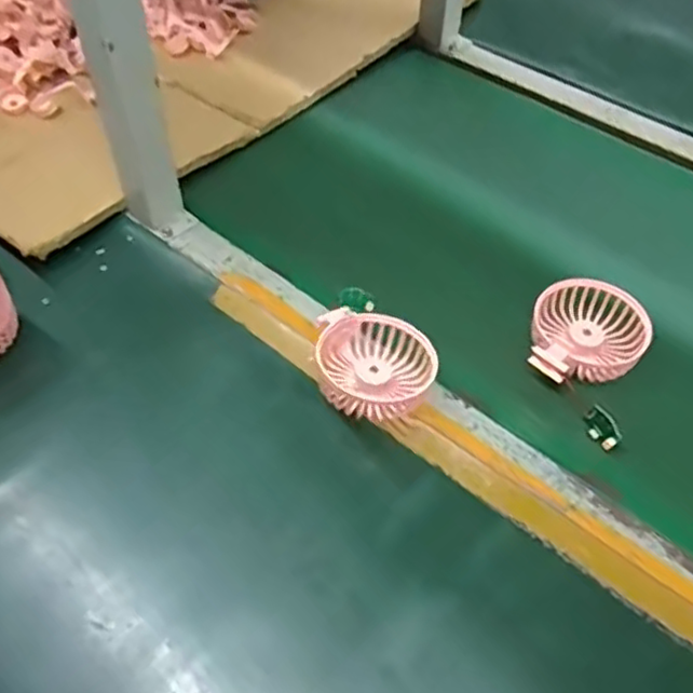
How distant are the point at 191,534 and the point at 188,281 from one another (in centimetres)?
23.3

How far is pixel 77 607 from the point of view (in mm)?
447

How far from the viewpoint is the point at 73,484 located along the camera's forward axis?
50.4 centimetres

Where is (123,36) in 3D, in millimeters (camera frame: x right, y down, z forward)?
(-167, -232, 528)

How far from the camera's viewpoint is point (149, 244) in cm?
64.9

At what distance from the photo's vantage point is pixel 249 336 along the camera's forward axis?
0.584 m

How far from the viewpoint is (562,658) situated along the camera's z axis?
1.371 ft

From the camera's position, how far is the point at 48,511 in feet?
1.604

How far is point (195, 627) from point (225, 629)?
0.060 ft

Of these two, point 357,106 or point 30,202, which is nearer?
point 30,202

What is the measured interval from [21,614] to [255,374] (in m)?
0.229

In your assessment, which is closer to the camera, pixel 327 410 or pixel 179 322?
pixel 327 410

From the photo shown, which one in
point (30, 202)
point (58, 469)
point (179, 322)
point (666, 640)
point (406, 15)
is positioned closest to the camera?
point (666, 640)

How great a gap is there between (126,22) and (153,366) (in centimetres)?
26.0

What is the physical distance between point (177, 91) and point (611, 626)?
0.668 meters

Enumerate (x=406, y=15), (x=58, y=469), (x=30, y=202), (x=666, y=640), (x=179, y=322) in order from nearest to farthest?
1. (x=666, y=640)
2. (x=58, y=469)
3. (x=179, y=322)
4. (x=30, y=202)
5. (x=406, y=15)

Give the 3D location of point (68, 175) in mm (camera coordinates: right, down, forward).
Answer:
(-284, -175, 723)

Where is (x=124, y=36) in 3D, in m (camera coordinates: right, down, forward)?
(-0.166, -0.232, 0.528)

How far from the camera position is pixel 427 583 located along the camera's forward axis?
17.73 inches

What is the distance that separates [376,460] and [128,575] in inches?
7.24

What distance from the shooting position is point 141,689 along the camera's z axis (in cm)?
41.9

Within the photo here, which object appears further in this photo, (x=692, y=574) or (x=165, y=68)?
(x=165, y=68)

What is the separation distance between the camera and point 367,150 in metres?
0.799
